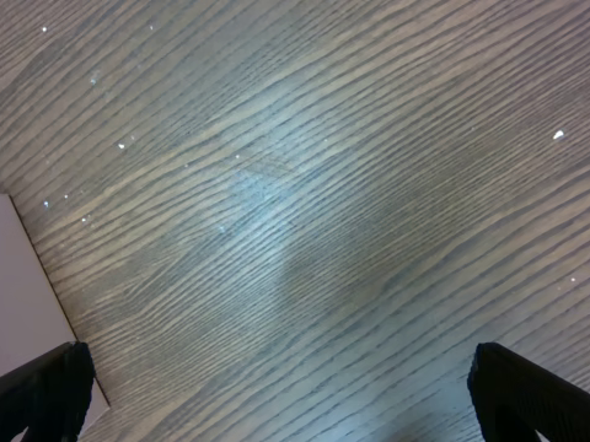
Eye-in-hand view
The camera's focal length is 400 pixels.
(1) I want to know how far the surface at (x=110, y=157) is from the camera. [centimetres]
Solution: Roughly 29.6 cm.
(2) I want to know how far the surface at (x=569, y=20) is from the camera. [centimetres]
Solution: Roughly 27.3 cm.
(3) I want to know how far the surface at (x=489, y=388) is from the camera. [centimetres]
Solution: Roughly 8.8 cm.
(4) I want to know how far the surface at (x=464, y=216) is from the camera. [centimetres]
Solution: Roughly 28.2 cm.
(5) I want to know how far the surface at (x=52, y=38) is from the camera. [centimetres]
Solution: Roughly 29.6 cm.
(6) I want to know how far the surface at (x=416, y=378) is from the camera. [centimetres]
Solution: Roughly 28.8 cm.
